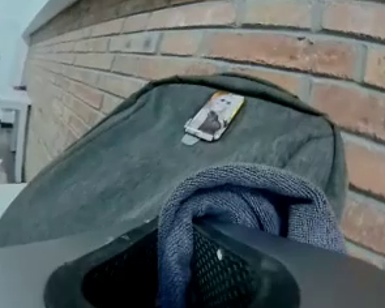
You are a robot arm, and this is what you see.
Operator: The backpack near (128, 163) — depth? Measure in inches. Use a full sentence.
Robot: In camera coordinates, the backpack near (128, 163) has a depth of 7.5 inches.
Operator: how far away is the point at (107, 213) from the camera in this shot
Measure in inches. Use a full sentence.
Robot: The point at (107, 213) has a depth from the camera of 5.8 inches.
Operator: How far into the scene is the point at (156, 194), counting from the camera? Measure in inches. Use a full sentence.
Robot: The estimated depth of the point at (156, 194) from the camera is 6.0 inches.
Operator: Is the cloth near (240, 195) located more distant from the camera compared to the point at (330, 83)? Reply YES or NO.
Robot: NO
